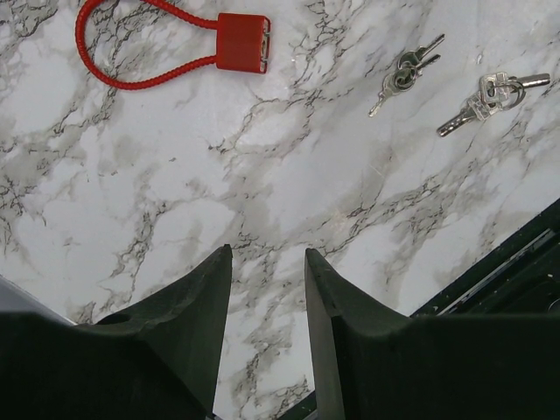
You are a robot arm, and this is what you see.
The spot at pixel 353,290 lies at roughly 97 mm from the camera.
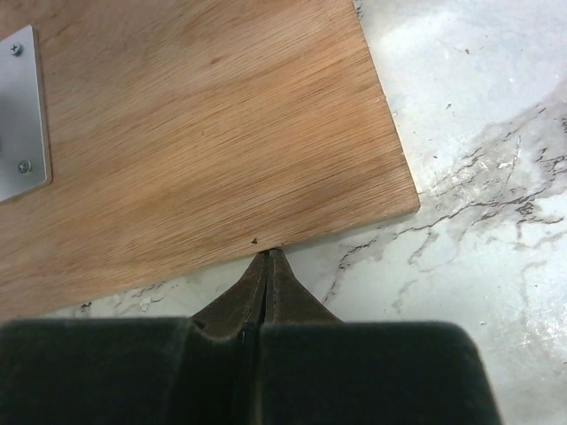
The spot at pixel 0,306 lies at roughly 184 mm from the camera.
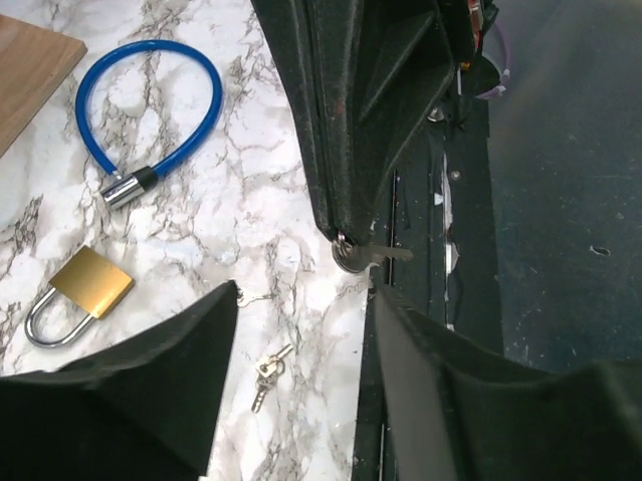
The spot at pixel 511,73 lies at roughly 585 mm from the camera.
